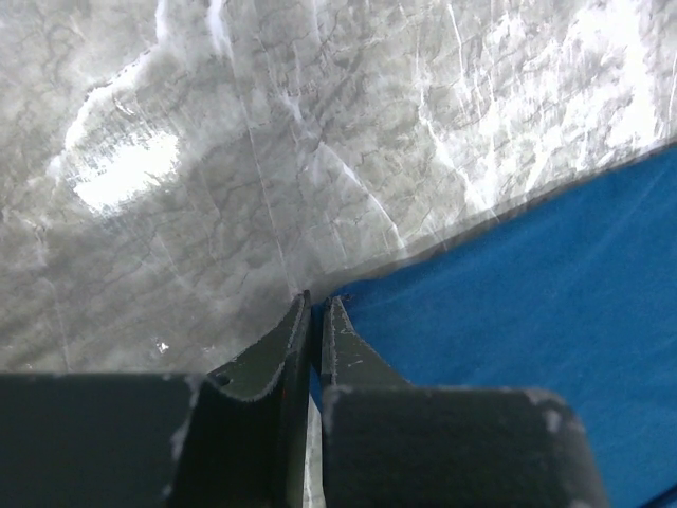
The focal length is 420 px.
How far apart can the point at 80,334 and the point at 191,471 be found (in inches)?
5.12

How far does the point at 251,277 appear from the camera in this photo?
5.90 inches

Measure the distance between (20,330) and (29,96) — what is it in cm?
7.4

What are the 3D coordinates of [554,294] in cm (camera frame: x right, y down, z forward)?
(10.0, 1.7, 18.9)

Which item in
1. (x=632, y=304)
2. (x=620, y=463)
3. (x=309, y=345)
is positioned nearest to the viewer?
(x=309, y=345)

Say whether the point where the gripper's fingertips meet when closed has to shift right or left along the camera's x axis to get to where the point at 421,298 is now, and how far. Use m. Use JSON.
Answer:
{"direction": "right", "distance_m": 0.041}

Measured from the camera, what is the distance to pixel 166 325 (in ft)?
0.48

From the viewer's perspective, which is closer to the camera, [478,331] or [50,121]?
[50,121]

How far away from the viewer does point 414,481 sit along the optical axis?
0.03 meters

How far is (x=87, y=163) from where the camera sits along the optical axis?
125mm

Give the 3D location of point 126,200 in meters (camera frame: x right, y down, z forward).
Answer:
(-0.067, -0.018, 0.131)

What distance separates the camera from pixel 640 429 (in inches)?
9.29

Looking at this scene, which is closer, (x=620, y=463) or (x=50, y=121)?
(x=50, y=121)

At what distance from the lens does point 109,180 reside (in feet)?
0.42

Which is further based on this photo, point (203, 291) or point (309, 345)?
point (203, 291)

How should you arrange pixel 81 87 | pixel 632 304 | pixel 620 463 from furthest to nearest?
pixel 620 463, pixel 632 304, pixel 81 87

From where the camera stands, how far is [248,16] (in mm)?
125

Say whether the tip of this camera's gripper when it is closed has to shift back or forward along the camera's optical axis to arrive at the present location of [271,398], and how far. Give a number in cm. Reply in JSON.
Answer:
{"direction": "back", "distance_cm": 8.7}

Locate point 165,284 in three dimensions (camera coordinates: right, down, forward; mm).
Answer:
(-59, 9, 142)

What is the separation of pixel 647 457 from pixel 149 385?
31.3cm

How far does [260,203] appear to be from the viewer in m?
0.14

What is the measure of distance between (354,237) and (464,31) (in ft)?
0.27

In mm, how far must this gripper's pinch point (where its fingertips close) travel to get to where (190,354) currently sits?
51

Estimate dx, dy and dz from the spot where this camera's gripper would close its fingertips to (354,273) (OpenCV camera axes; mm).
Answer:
(13, -11, 11)

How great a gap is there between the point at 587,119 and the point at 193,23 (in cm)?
15.4

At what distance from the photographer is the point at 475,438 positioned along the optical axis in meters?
0.03

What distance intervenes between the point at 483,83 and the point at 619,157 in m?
0.08
